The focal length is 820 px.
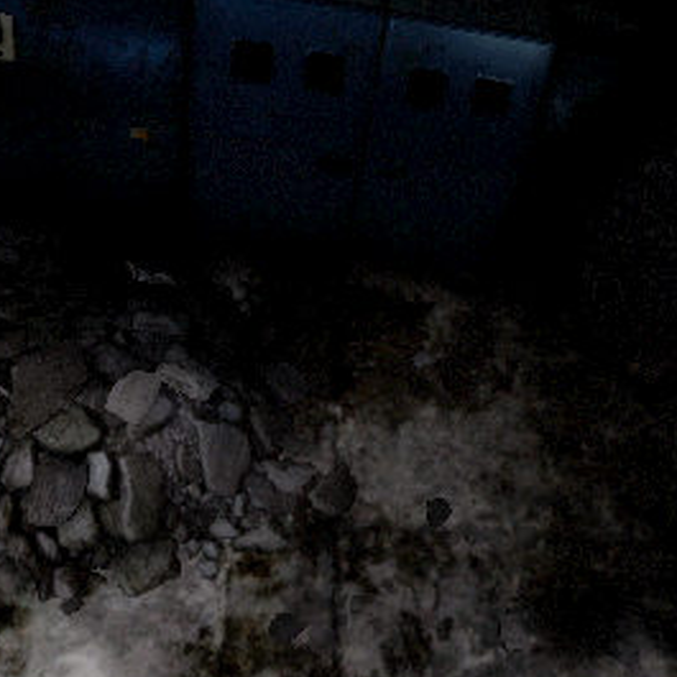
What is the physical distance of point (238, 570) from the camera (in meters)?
4.65

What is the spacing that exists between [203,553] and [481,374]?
2138 millimetres

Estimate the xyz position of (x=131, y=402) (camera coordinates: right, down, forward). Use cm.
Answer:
(-107, 33, 465)

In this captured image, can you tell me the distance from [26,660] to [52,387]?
1347 mm

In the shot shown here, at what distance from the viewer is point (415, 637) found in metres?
4.56

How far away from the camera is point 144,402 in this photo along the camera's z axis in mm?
4683

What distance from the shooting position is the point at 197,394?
4.83 metres

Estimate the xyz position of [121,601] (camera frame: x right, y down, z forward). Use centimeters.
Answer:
(-107, 135, 450)

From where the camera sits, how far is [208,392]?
16.0 feet

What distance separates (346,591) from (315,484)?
656 mm

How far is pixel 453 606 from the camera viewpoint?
4.67 m

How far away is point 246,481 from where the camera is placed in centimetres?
492

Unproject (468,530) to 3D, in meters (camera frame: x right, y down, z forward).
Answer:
(0.82, 1.15, 4.93)

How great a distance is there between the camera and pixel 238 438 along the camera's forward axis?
16.2ft

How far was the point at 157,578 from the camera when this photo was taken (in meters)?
4.58

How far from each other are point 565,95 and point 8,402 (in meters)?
3.72
